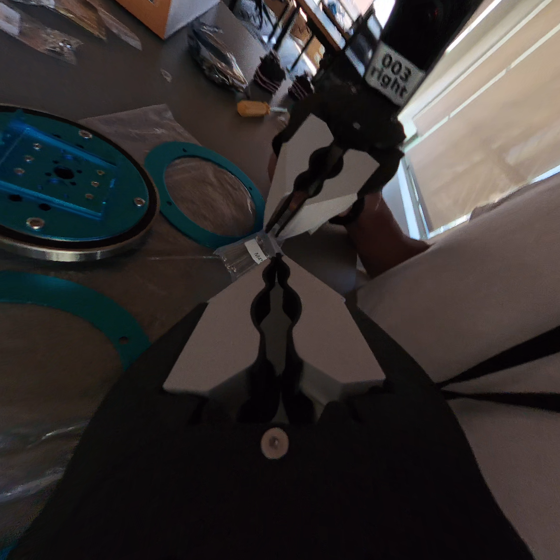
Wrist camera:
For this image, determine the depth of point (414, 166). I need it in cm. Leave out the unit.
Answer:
335.0
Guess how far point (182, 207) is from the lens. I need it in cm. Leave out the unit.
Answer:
19.2
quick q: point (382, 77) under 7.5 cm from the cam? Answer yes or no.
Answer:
no
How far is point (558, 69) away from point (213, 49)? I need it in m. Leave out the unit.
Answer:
3.775
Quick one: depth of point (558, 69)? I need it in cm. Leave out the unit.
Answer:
224.3
